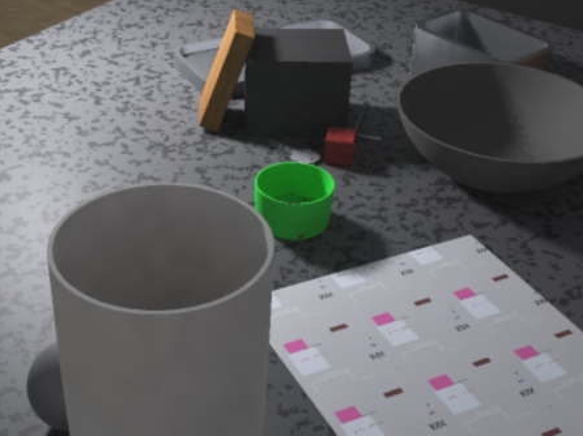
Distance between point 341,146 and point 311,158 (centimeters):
3
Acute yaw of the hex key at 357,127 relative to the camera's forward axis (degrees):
10
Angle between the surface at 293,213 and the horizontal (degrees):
88
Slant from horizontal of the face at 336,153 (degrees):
90
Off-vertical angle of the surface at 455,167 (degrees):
33
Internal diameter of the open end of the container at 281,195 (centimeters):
6
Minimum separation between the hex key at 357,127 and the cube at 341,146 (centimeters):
3
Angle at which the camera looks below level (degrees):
34
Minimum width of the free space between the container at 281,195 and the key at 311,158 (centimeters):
6
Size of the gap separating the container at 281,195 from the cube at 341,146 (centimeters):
6
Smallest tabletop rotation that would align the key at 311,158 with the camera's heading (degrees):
49
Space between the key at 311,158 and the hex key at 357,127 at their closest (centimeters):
5
